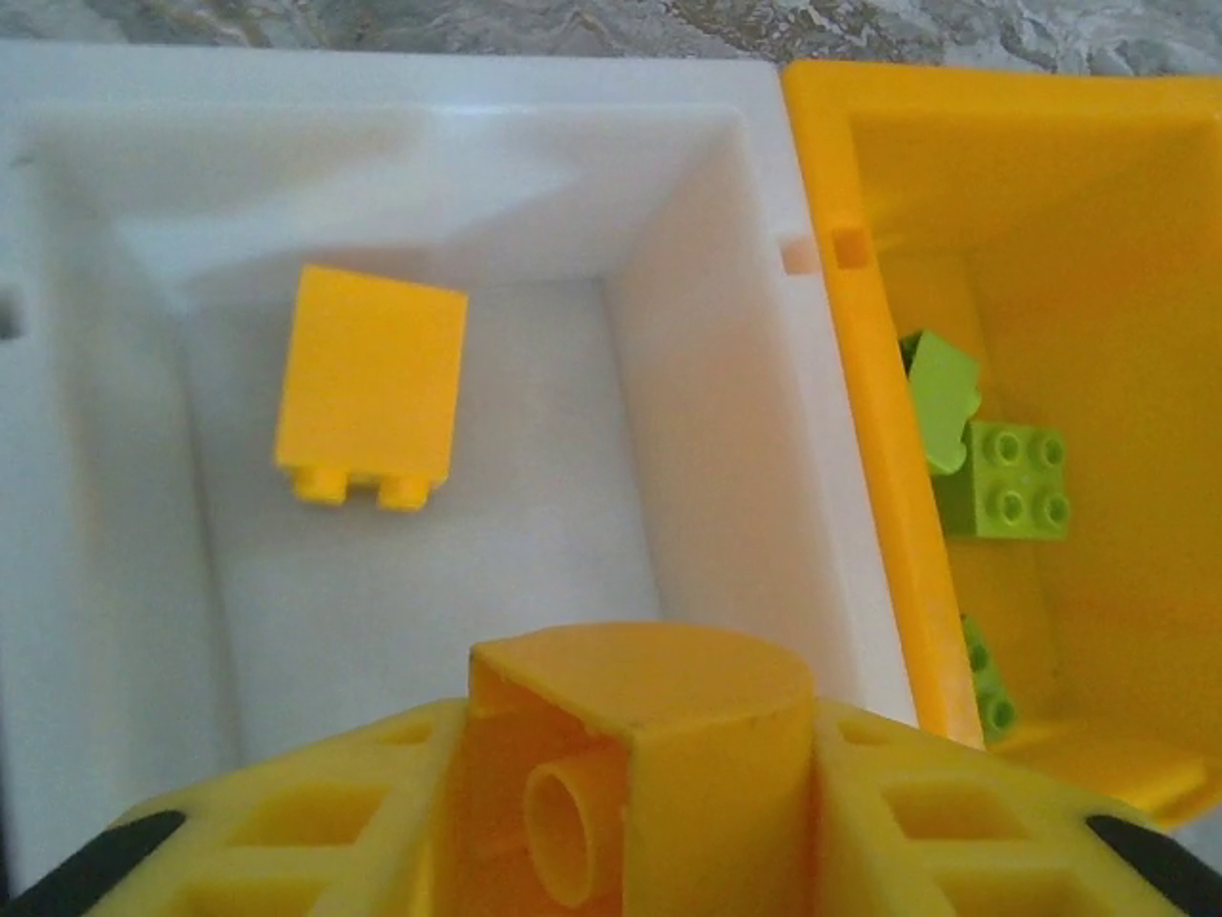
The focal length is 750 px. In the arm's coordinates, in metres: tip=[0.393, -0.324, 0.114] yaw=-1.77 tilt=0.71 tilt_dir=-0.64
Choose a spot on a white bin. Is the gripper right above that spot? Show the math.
White bin: pixel (659, 467)
Spot straight below the gripper: (630, 741)
Offset right in the image: about 0.033 m
Offset up in the image: about 0.049 m
Image right, in the arm's axes = (cos(yaw), sin(yaw)) = (cos(-1.77), sin(-1.77)) = (-0.198, -0.980)
Image up, in the arm's axes = (-sin(yaw), cos(yaw)) = (0.980, -0.198)
Move = offset right * image right + offset up * image up = 0.033 * (-0.198, -0.980) + 0.049 * (0.980, -0.198) = (0.041, -0.042) m
Target = tip + move = (0.393, -0.324) + (0.041, -0.042) = (0.434, -0.366) m
Length of the move = sqrt(0.041^2 + (-0.042)^2) = 0.059 m
Lined up (within 0.02 m)? 0.059 >= 0.02, so no
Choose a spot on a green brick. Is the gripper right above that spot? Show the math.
Green brick: pixel (1007, 491)
Spot straight below the gripper: (630, 741)
Offset right in the image: about 0.129 m
Offset up in the image: about 0.045 m
Image right, in the arm's axes = (cos(yaw), sin(yaw)) = (cos(-1.77), sin(-1.77)) = (-0.198, -0.980)
Image up, in the arm's axes = (-sin(yaw), cos(yaw)) = (0.980, -0.198)
Move = offset right * image right + offset up * image up = 0.129 * (-0.198, -0.980) + 0.045 * (0.980, -0.198) = (0.019, -0.135) m
Target = tip + move = (0.393, -0.324) + (0.019, -0.135) = (0.412, -0.459) m
Length of the move = sqrt(0.019^2 + (-0.135)^2) = 0.136 m
Lined up (within 0.02 m)? 0.136 >= 0.02, so no
